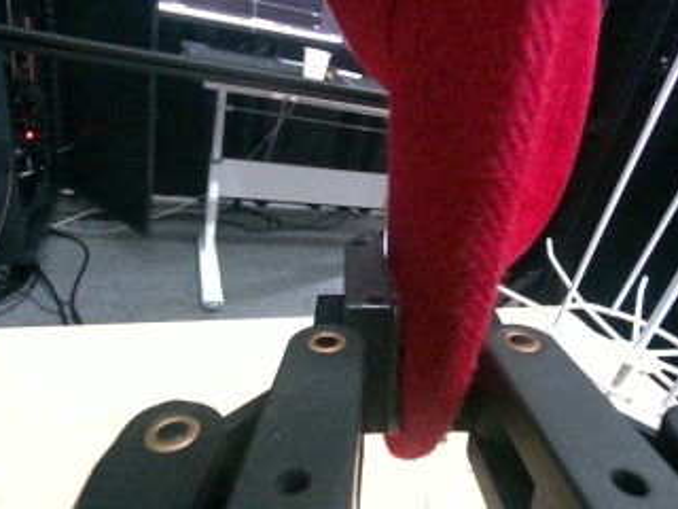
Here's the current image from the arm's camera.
The estimated distance from the surface at <651, 170> to the surface at <248, 151> is 139.4 cm.
The z-distance from the camera to the surface at <51, 401> is 39.4 cm.
Comparing how far the surface at <58, 47> and the surface at <26, 486> are from the camera, the nearer is the surface at <26, 486>.
Along the camera's viewing axis, the surface at <111, 397> is 40.8 cm out.
The estimated depth of the surface at <248, 151> from the camera is 184.6 cm.
Along the camera's viewing axis, the surface at <445, 109> is 6.1 cm out.
The camera sees the surface at <651, 170> at a depth of 132.0 cm.
